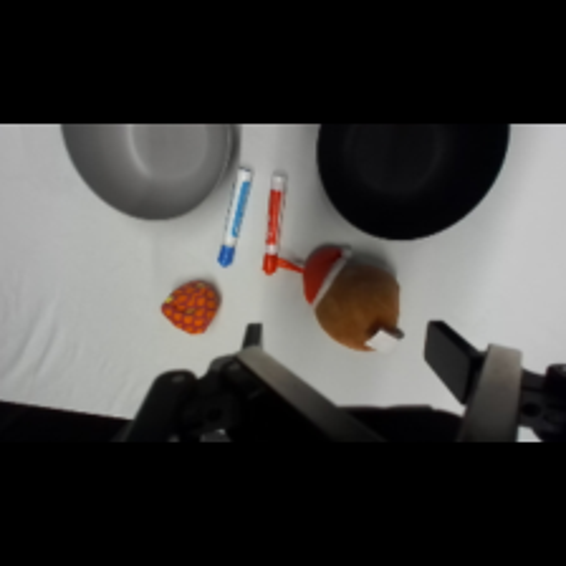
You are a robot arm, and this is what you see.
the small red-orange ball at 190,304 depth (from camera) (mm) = 391
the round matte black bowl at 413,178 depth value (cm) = 35.4
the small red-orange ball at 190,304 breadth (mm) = 62
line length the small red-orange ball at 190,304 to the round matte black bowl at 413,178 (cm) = 30.9
